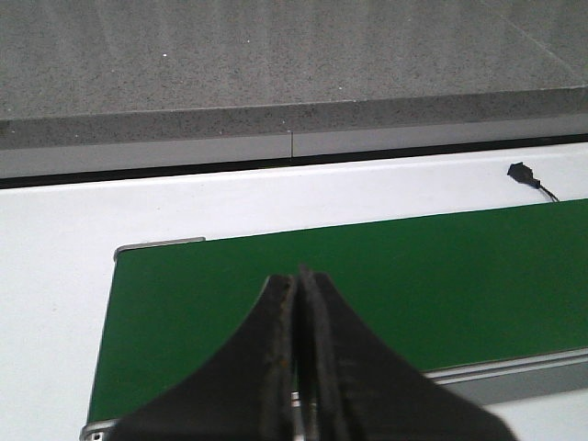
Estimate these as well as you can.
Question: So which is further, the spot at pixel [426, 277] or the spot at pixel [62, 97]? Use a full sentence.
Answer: Given the spot at pixel [426, 277] and the spot at pixel [62, 97], the farther one from the lens is the spot at pixel [62, 97].

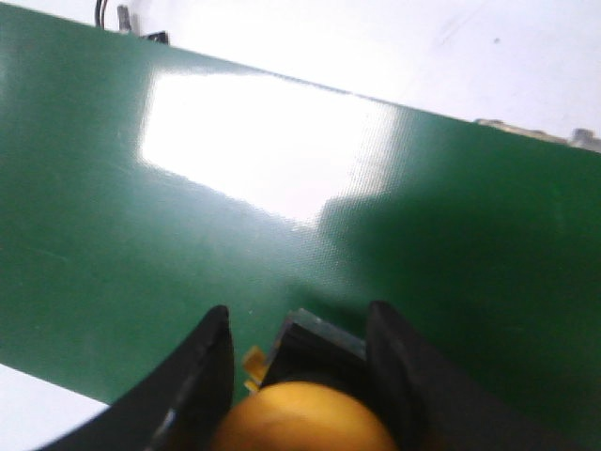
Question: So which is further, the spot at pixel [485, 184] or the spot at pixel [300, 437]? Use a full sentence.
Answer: Given the spot at pixel [485, 184] and the spot at pixel [300, 437], the farther one from the lens is the spot at pixel [485, 184].

